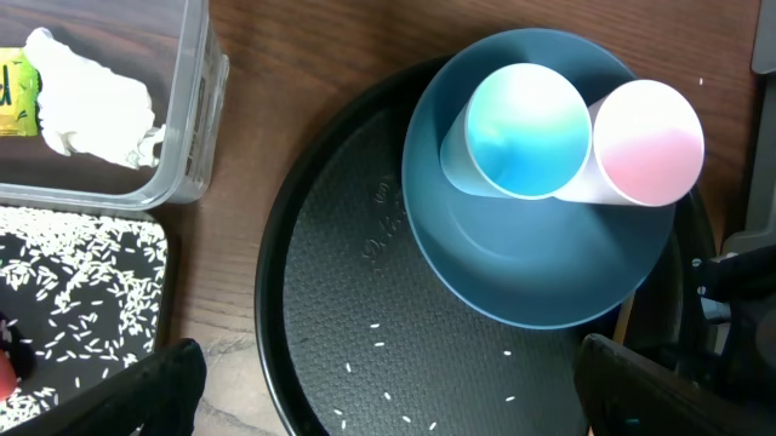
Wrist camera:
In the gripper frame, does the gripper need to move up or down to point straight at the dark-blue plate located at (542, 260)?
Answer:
down
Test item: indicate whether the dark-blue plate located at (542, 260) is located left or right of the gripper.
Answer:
right
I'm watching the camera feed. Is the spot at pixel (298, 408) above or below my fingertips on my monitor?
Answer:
Below
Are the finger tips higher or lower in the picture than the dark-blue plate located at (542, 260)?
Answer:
Lower
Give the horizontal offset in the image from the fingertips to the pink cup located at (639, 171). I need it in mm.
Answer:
right by 148
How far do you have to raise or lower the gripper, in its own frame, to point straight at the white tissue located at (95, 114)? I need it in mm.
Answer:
up by 26
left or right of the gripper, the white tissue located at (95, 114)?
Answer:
left
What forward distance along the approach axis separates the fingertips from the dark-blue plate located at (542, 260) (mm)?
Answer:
189
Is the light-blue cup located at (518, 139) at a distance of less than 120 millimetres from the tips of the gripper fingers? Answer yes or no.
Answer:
No
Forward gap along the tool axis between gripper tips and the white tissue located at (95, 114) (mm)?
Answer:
166
